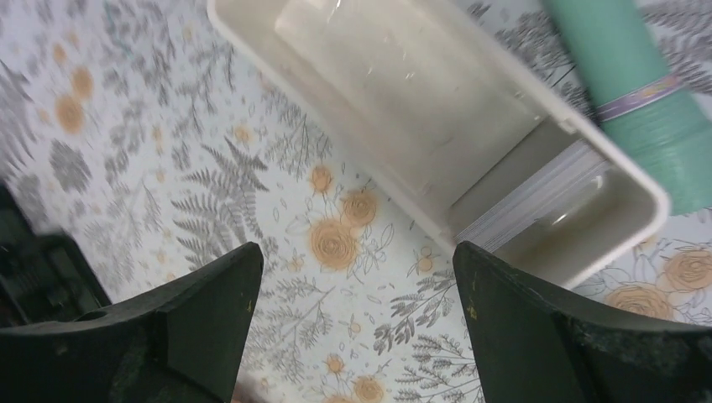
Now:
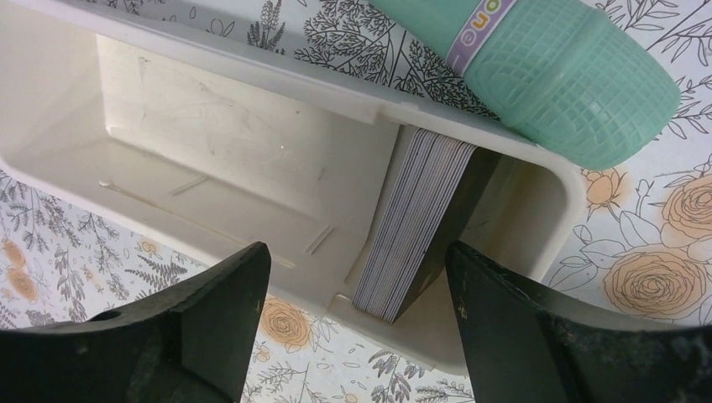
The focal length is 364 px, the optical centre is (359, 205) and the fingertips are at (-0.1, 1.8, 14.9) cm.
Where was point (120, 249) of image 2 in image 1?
[209, 125]
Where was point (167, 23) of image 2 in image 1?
out of view
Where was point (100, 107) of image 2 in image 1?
[283, 4]
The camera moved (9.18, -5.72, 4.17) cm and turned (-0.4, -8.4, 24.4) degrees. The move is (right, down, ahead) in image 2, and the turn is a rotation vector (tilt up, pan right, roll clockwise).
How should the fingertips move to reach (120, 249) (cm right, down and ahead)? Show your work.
Same point in image 1: (209, 125)
Lens distortion: small
With the camera's turn undone = (209, 125) rotated by (0.4, 8.4, -24.4) degrees = (248, 181)
Shift in x = 248 − 120 = 128 px
Pixels from centre = 248 − 359 = -111 px
Depth = (focal length × move right − pixels from centre × move ahead) ÷ shift = (364 × 9.18 − (-111) × 4.17) ÷ 128 = (3341.52 − (-462.87)) ÷ 128 = 3804.39 ÷ 128 = 29.7 cm
Right of the camera ≈ -19.7 cm
Down from the camera ≈ 3.6 cm
Offset = (right, down, depth) − fingertips = (-19.7, 3.6, 29.7) − (-0.1, 1.8, 14.9) = (-19.6, 1.8, 14.8) cm
If I closed now, would that point be between the fingertips? no
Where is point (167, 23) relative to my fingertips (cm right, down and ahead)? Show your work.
Same point in image 1: out of view, so can't triangulate
Depth ≈ 18.1 cm
Right of the camera ≈ -9.7 cm
Down from the camera ≈ -9.2 cm
Offset = (right, down, depth) − fingertips = (-9.7, -9.2, 18.1) − (-0.1, 1.8, 14.9) = (-9.6, -11.0, 3.2) cm
If I closed now, would that point be between the fingertips? no
